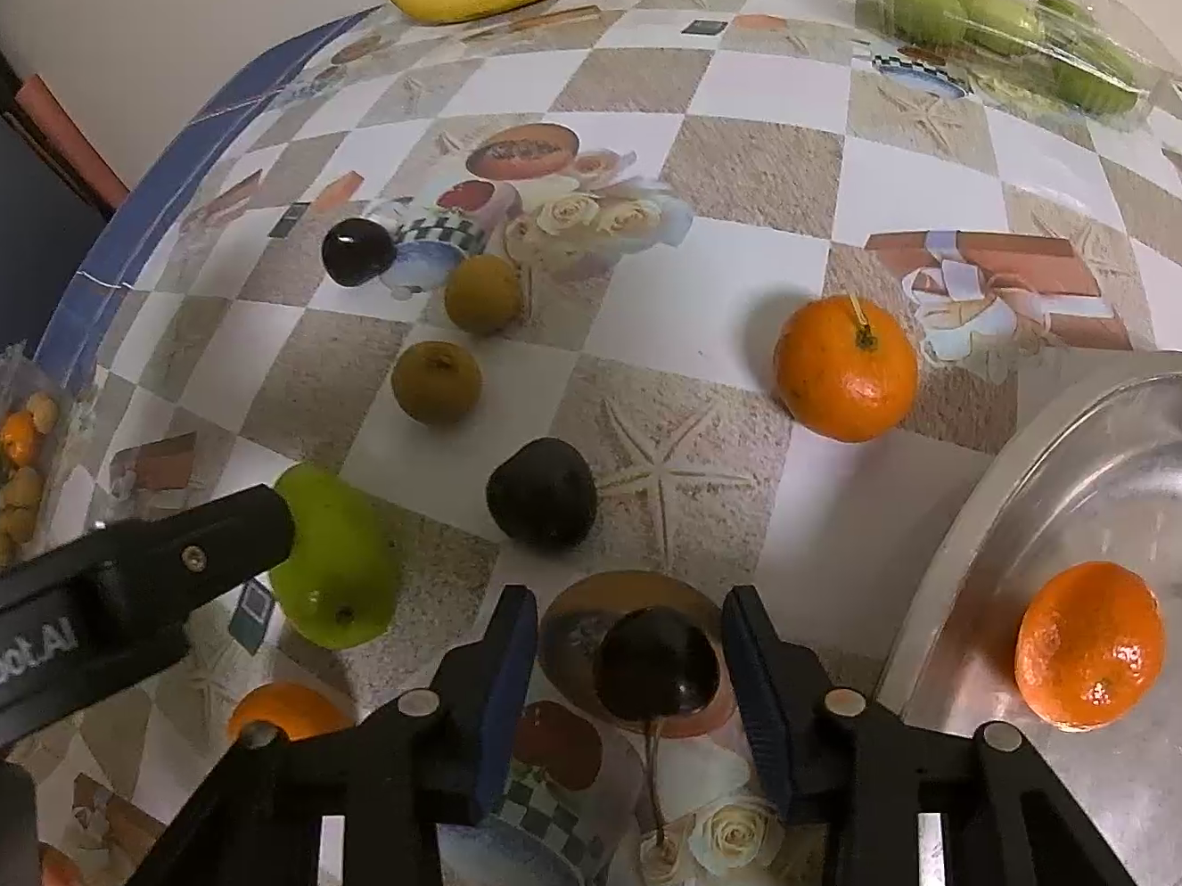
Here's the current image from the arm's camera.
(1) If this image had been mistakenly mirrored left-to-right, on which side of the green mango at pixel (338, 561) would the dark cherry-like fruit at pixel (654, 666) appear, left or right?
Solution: Left.
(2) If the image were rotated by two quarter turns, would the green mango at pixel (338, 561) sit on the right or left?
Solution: Right.
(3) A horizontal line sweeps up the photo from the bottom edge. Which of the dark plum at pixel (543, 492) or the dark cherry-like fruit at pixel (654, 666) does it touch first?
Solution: The dark cherry-like fruit.
